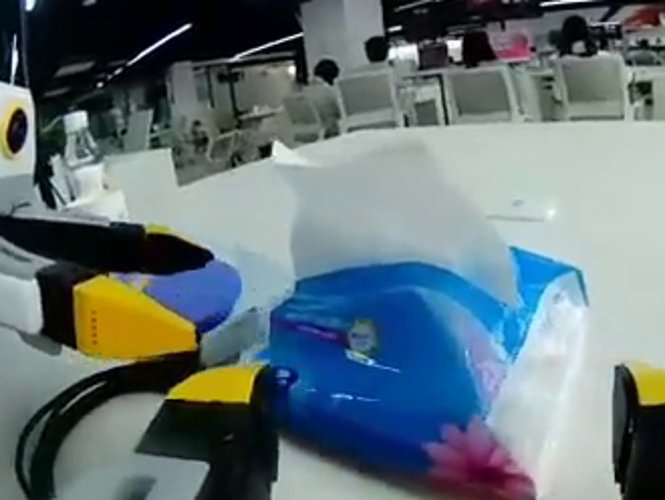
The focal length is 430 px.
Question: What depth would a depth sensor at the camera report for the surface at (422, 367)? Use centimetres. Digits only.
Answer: 14.5

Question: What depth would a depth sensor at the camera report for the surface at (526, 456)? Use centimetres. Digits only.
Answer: 11.3

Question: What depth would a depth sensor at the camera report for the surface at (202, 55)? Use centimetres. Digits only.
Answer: 511.6

